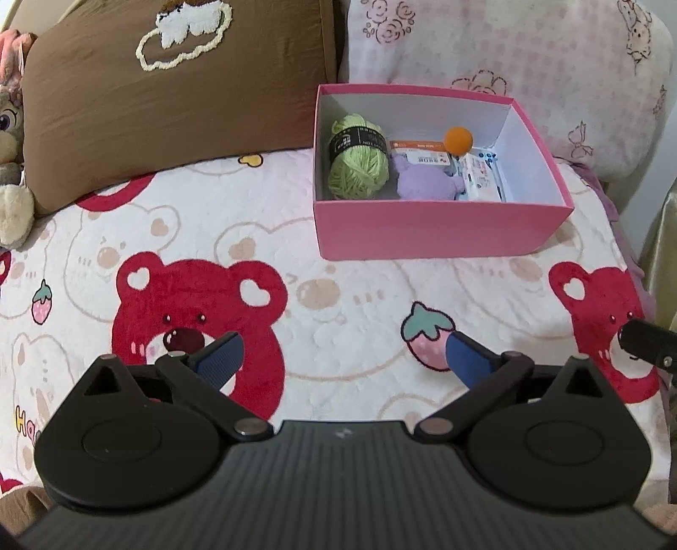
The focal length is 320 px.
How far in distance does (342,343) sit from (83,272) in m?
0.32

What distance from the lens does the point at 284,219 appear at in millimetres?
333

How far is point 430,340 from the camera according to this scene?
0.901ft

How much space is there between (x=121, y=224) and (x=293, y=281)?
9.30 inches

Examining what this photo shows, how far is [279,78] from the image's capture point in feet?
0.96

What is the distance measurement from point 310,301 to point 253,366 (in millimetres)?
80

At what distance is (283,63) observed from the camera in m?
0.28

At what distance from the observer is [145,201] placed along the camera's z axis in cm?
33.6

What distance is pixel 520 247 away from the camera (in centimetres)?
29.3

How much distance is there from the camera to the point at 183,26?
8.12 inches

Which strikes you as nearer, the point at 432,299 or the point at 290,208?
the point at 432,299

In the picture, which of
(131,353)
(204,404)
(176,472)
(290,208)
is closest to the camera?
(176,472)

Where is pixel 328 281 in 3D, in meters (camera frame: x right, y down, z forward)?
(-0.015, 0.014, 0.303)

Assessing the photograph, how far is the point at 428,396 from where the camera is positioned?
0.25 m

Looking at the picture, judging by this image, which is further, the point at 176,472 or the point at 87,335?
the point at 87,335

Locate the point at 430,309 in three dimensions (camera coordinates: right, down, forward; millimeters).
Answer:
(81, 41, 288)

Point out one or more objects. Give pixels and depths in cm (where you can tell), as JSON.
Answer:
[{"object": "green yarn ball", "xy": [359, 163]}, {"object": "orange ball", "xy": [458, 140]}, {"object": "pink cardboard box", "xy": [440, 231]}, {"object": "purple plush toy", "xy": [423, 184]}, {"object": "blanket", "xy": [347, 275], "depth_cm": 30.6}, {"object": "orange-and-white packet", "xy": [419, 153]}]

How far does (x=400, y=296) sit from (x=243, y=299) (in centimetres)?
15.0
